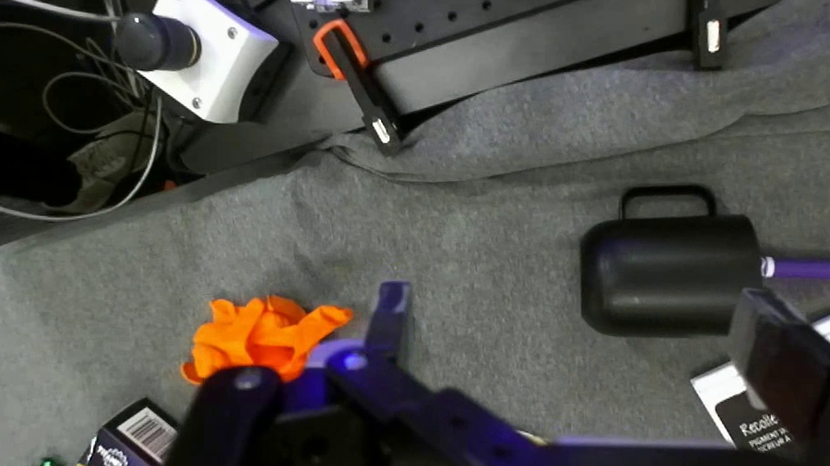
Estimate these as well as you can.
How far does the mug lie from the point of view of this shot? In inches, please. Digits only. 14.9
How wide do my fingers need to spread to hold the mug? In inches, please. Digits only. 4.3
